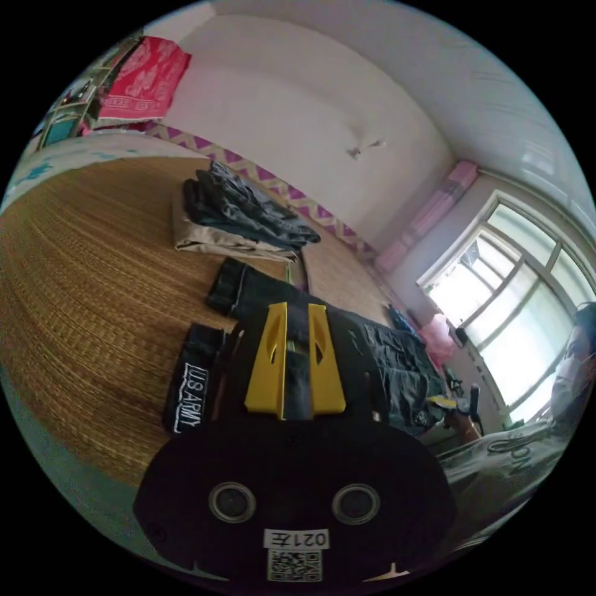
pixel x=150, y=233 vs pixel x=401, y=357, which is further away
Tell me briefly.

Pixel x=401, y=357, it's more distant.

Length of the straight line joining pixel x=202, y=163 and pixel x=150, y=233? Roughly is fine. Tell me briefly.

They're about 55 in apart.

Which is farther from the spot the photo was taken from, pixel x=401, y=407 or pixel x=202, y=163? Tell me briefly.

Pixel x=202, y=163 is more distant.

